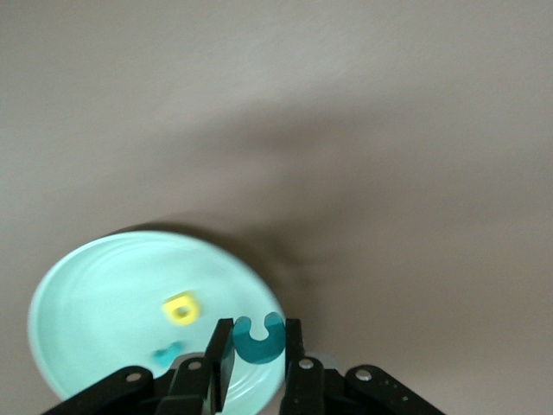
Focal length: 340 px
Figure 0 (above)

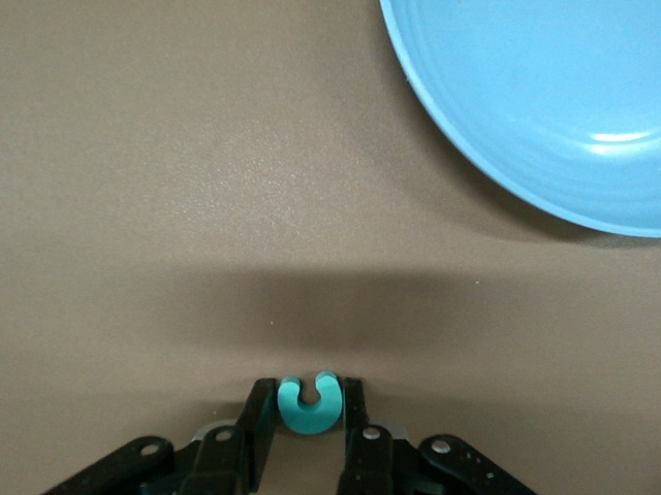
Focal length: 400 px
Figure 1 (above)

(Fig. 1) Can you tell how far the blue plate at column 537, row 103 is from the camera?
roughly 15.9 centimetres
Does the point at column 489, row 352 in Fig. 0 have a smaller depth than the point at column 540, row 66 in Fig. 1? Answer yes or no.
no
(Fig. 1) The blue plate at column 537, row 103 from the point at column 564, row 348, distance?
roughly 10.0 centimetres
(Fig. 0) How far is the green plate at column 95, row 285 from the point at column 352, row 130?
roughly 22.7 centimetres
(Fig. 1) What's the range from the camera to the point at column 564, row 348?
roughly 16.4 centimetres
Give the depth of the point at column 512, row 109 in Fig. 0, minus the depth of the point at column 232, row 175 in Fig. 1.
7.3 centimetres
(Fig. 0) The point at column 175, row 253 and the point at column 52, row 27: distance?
roughly 17.0 centimetres
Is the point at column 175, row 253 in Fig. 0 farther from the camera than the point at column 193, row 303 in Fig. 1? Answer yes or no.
yes
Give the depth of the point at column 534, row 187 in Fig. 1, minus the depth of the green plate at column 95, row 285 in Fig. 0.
-11.2 centimetres
